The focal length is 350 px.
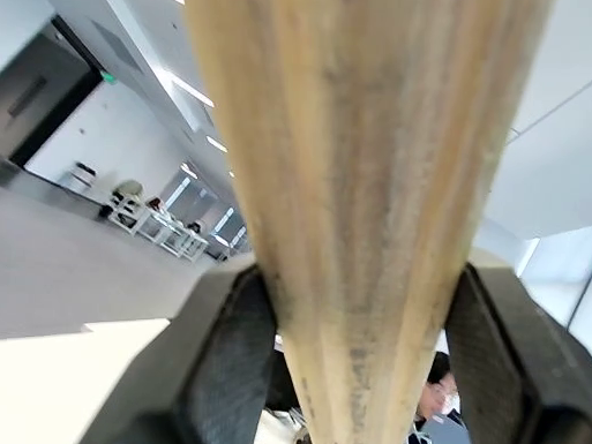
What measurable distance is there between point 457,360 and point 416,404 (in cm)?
3.8

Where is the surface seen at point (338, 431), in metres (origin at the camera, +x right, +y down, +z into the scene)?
(0.014, 0.068, 0.109)

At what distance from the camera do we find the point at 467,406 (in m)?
0.07

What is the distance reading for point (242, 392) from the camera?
0.229ft

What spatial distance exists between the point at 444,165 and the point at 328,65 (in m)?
0.02

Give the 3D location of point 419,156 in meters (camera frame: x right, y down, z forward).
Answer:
(0.019, -0.010, 0.051)

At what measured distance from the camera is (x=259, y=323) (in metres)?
0.08

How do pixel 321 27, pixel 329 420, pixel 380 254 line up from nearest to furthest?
pixel 321 27 < pixel 380 254 < pixel 329 420

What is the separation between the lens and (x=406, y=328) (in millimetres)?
75

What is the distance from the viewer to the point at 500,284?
0.06 meters

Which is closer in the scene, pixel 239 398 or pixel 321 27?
pixel 321 27

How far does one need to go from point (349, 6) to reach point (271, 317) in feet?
0.22

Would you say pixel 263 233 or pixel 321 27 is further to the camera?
pixel 263 233

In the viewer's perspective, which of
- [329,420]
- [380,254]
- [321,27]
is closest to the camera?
[321,27]

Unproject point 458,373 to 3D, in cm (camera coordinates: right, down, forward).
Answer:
(3.9, 3.6, 7.8)

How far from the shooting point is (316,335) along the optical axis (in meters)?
0.08

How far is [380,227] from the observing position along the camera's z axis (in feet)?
0.19

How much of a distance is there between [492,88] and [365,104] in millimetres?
17

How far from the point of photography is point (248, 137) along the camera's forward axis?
2.22 inches

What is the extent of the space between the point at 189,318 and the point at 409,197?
0.145 feet

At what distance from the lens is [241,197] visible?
0.213 ft

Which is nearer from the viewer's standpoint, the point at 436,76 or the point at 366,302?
the point at 436,76
